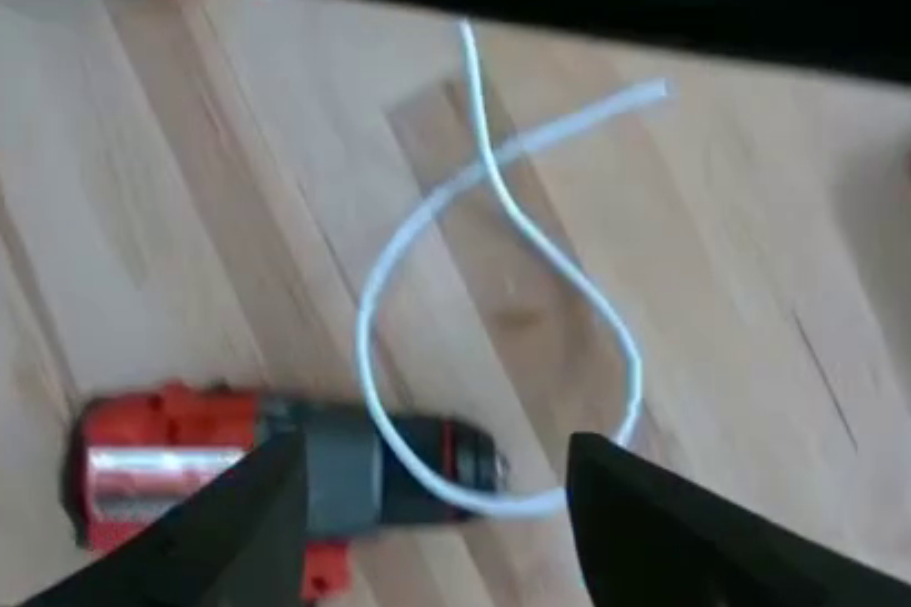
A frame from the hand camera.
- Would the red drill at 172,419 remain out ahead of the end effector after it moves 10 inches forward? Return a boolean.
- false
- How far across, left or right, is the red drill at 172,419 from the jaws?
- left by 3.2 inches
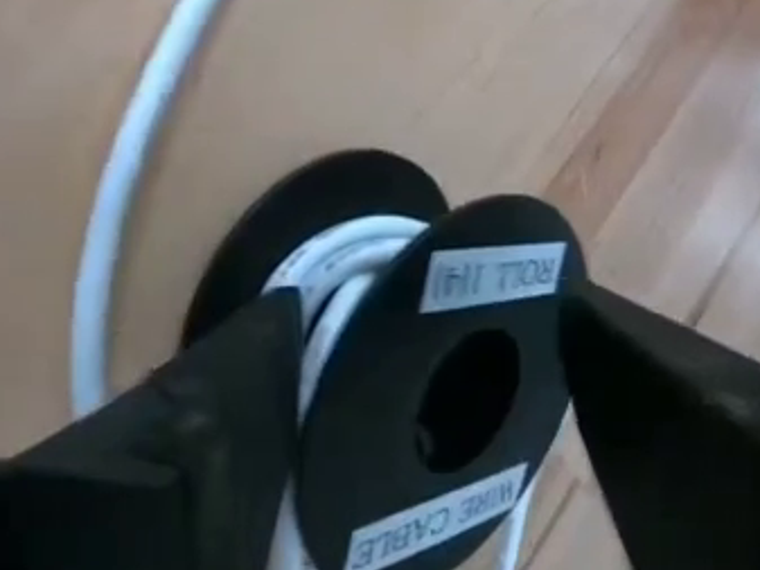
- How far across, left or right, is the small black two-disc spool at 434,393 from the jaws?
- right by 0.1 inches
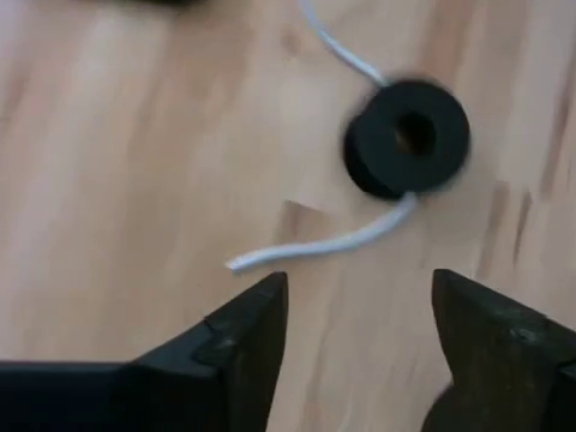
- How far across, left or right, is the disc at 405,138 from the jaws?
- right by 1.5 inches
